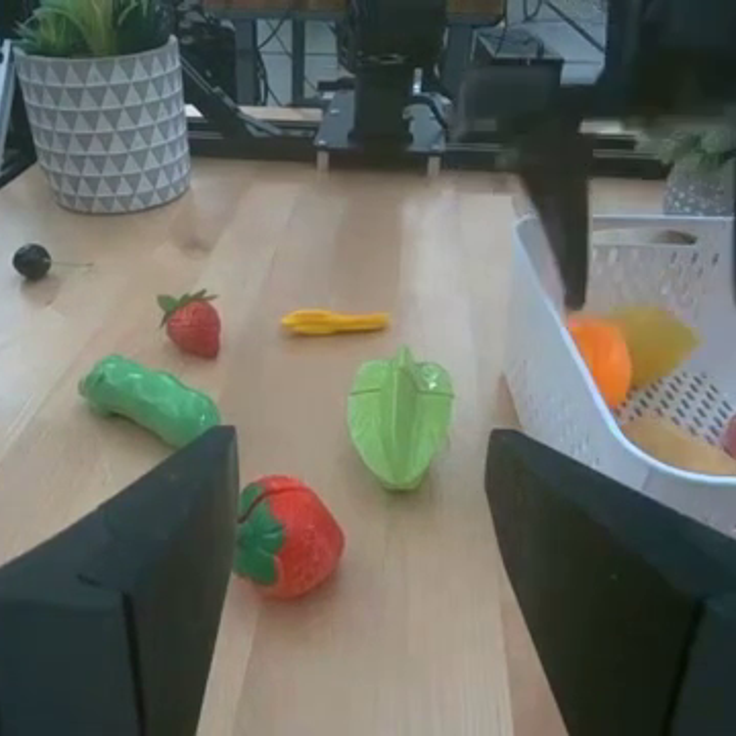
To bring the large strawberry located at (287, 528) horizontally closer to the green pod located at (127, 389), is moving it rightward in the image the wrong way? yes
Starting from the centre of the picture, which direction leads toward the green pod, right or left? left
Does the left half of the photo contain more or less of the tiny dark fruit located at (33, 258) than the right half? more
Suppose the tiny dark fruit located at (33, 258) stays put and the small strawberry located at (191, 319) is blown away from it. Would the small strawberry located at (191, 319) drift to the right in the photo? yes
